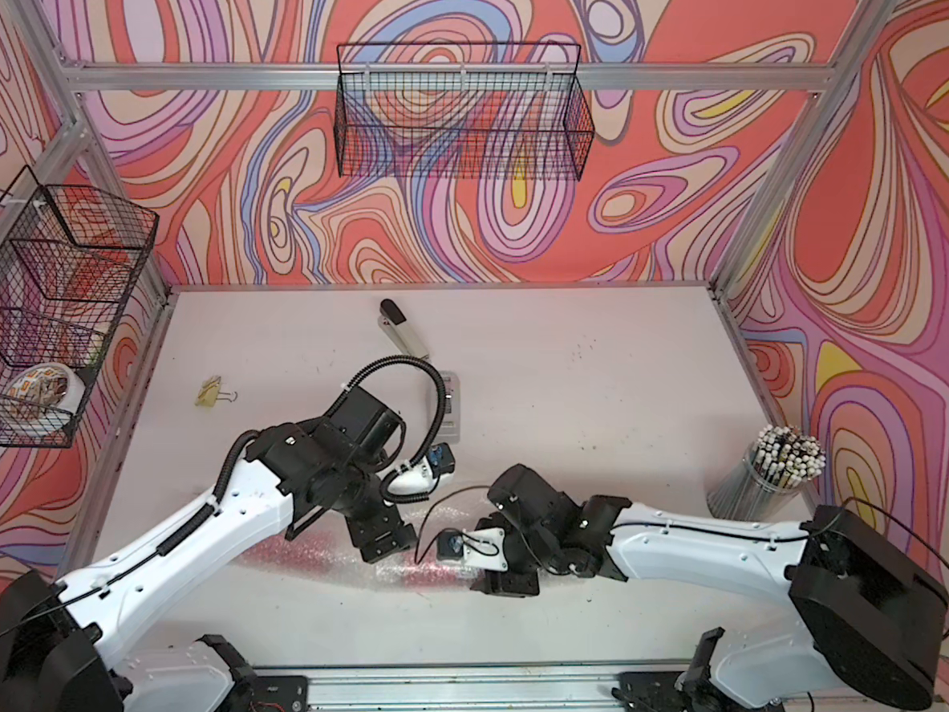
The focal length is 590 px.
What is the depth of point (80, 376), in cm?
73.9
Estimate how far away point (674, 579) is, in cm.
56.5
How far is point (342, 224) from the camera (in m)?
1.15
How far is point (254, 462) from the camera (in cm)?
52.9
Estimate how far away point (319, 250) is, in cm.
119.2
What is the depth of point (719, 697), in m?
0.64
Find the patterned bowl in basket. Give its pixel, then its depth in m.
(47, 396), 0.733 m
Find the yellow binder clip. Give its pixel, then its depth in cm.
(208, 396), 103.5 cm
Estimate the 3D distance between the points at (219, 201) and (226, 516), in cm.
77.3
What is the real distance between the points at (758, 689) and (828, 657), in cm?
18.1
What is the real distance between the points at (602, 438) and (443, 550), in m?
0.41
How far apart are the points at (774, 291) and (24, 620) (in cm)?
119.8
